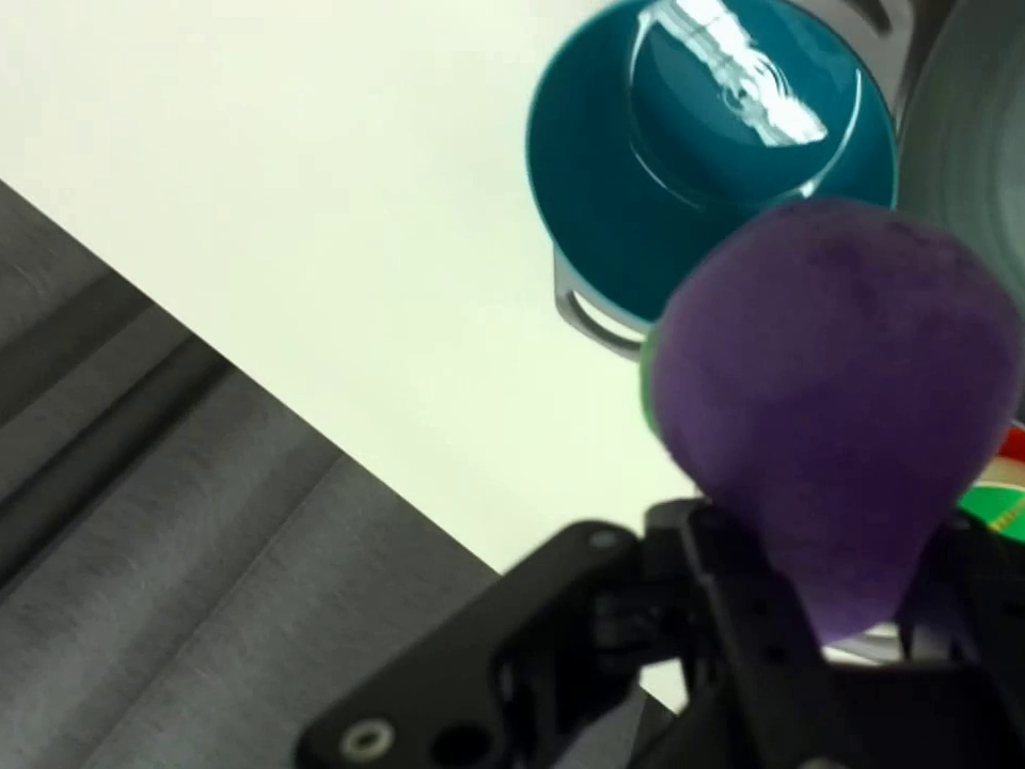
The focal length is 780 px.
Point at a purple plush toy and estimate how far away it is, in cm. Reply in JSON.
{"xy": [838, 345], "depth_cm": 11.7}
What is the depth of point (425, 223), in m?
0.381
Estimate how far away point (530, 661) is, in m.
0.096
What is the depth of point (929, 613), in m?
0.099
